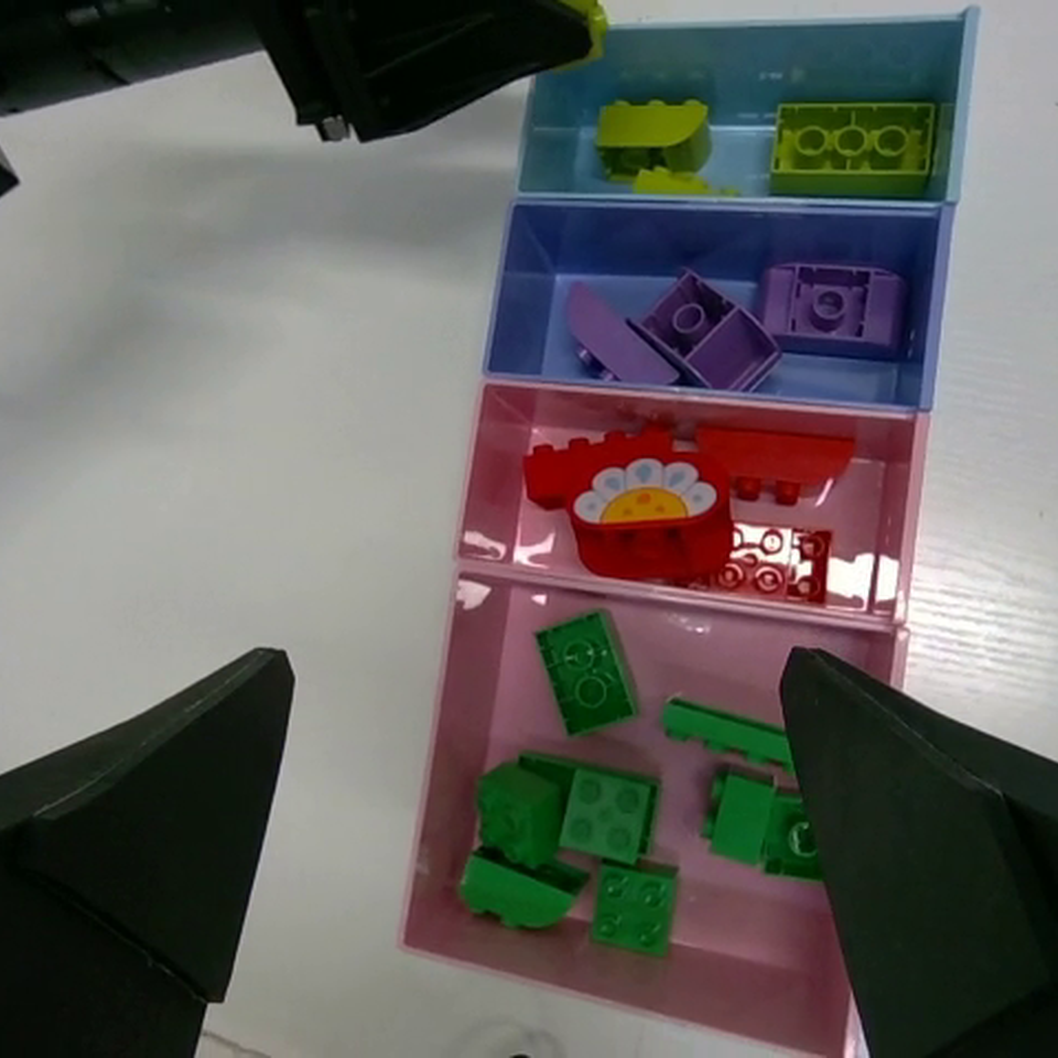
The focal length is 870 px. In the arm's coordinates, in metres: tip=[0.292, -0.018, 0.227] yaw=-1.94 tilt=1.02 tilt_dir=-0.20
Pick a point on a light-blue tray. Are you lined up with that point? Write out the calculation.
Light-blue tray: pixel (556, 135)
Spot straight below the gripper: (687, 663)
Offset right in the picture ≈ -0.046 m
Offset up in the picture ≈ 0.231 m
Picture right, in the arm's axes = (cos(yaw), sin(yaw)) = (cos(-1.94), sin(-1.94)) = (-0.361, -0.933)
Picture up, in the arm's axes = (-sin(yaw), cos(yaw)) = (0.933, -0.361)
Move = offset right · picture right + offset up · picture up = -0.046 · (-0.361, -0.933) + 0.231 · (0.933, -0.361) = (0.232, -0.040) m
Target = tip + move = (0.292, -0.018) + (0.232, -0.040) = (0.524, -0.058) m
Distance to move = √(0.232² + (-0.040)²) = 0.235 m
Lined up (within 0.02 m)? 0.235 ≥ 0.02, so no
